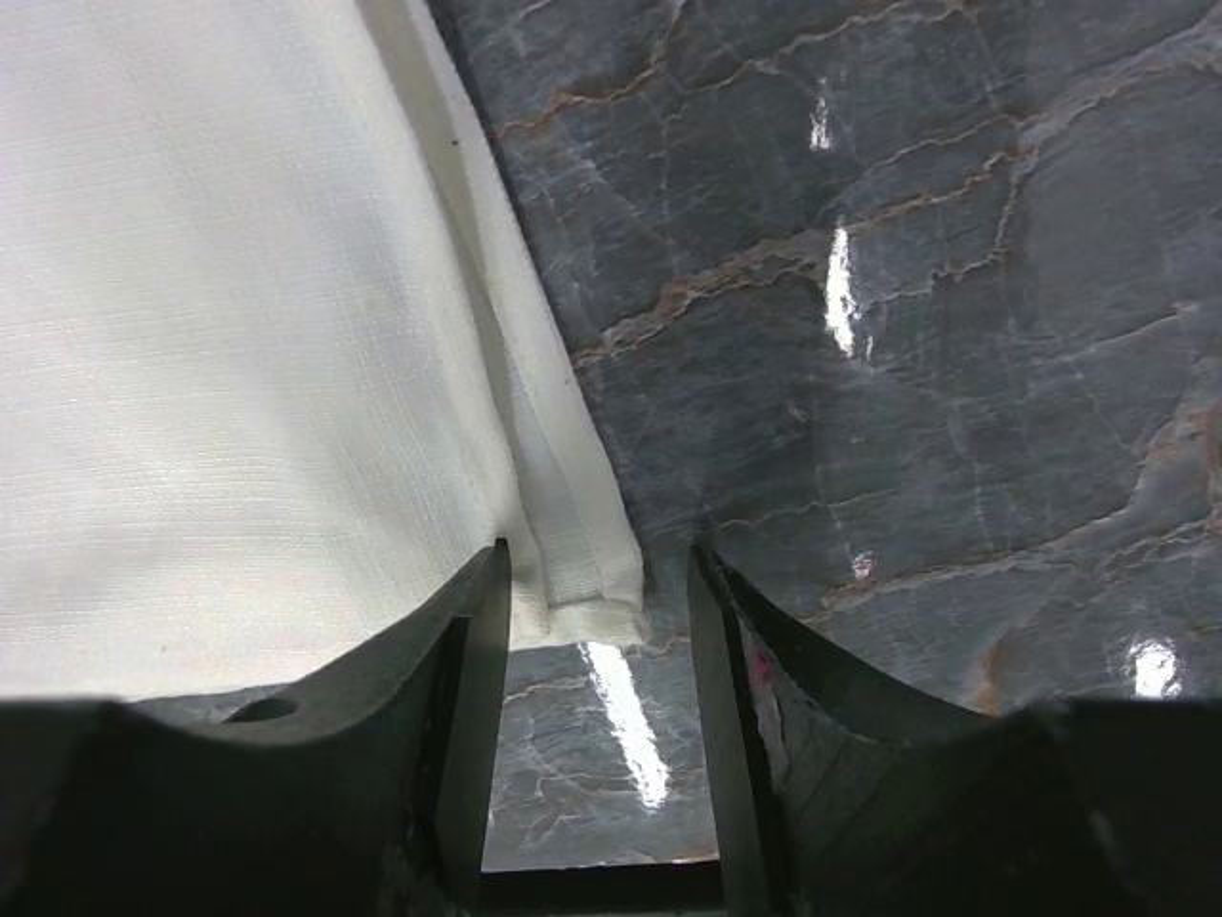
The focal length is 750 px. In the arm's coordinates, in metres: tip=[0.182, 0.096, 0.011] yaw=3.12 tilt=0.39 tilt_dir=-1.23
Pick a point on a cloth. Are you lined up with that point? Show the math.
Cloth: pixel (291, 390)
Spot straight below the gripper: (600, 554)
Offset right in the image ≈ -0.060 m
Offset up in the image ≈ 0.033 m
Image right, in the arm's axes = (cos(yaw), sin(yaw)) = (cos(3.12), sin(3.12)) = (-1.000, 0.022)
Image up, in the arm's axes = (-sin(yaw), cos(yaw)) = (-0.022, -1.000)
Move = offset right · image right + offset up · image up = -0.060 · (-1.000, 0.022) + 0.033 · (-0.022, -1.000) = (0.059, -0.034) m
New position = tip + move = (0.182, 0.096) + (0.059, -0.034) = (0.241, 0.062) m
Length of the move = √(0.059² + (-0.034)²) = 0.068 m
Lined up (within 0.02 m)? 0.068 ≥ 0.02, so no
